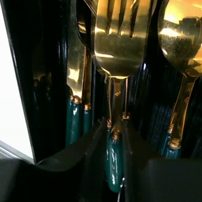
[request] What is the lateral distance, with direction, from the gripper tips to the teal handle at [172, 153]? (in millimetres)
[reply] Looks like 40 millimetres to the right.
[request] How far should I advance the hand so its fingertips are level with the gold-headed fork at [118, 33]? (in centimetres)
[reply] 1.3 centimetres ahead.
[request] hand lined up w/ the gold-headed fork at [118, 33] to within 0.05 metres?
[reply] No.
